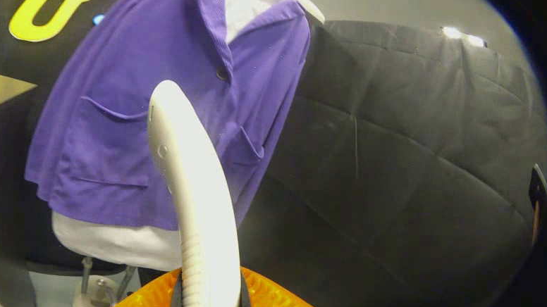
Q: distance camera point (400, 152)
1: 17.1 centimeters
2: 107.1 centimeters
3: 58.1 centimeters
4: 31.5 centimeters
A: 3
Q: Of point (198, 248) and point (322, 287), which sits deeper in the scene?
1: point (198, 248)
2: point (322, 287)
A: 2
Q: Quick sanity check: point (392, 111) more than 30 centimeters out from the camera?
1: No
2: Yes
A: 2
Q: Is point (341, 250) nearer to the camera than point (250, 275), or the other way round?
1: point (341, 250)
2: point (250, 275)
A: 2
